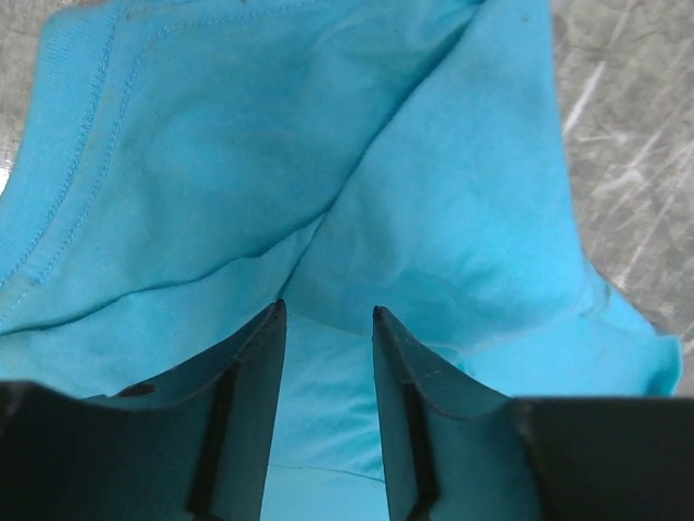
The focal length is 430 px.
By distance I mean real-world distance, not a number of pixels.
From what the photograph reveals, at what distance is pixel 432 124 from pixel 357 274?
0.217 ft

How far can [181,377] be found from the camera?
83mm

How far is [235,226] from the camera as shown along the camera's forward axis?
0.16m

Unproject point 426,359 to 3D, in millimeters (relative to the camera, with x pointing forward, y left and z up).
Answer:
(96, -18, -22)

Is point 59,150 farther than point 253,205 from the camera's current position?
No

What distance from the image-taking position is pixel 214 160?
0.471ft

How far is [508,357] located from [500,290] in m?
0.07

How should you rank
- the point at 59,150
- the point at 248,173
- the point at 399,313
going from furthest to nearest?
the point at 399,313
the point at 248,173
the point at 59,150

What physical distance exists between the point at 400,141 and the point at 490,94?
0.04 meters

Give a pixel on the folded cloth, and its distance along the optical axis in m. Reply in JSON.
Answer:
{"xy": [271, 141], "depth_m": 0.148}

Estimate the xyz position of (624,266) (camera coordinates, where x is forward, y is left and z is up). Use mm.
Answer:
(265, -175, -2)

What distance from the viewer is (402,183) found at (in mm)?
167

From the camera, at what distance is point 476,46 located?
147mm

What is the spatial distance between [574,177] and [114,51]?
0.20 m

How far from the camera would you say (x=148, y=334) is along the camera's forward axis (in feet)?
0.54

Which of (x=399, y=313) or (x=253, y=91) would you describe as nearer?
(x=253, y=91)

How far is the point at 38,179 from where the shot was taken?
0.417 ft

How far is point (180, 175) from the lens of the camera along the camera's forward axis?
0.14m
